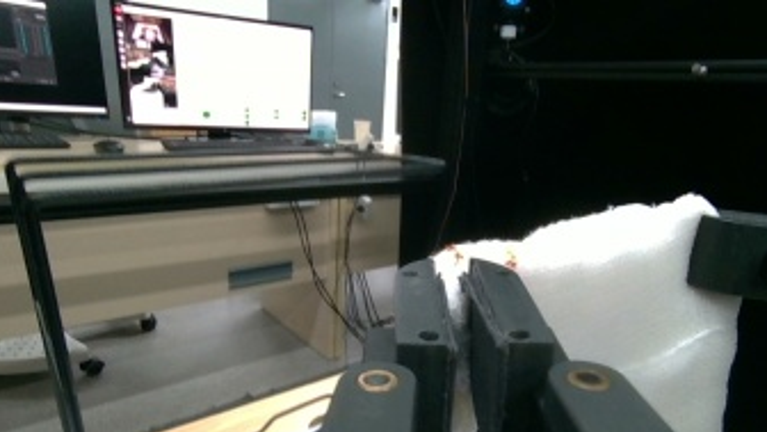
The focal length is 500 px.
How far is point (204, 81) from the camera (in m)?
1.57
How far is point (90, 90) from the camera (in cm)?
144.0
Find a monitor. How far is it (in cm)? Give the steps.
Location: (215, 69)
Edges: (117, 63), (310, 85)
Apparent span = sqrt((310 - 117)**2 + (85 - 63)**2) = 194 px
Actual span ~ 59.3 cm
Distance from the camera = focal length * actual span / apparent span = 500 * 59.3 / 194 = 152.8 cm
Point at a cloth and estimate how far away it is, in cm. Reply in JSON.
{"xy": [599, 264], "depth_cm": 14.2}
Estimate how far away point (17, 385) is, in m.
1.53
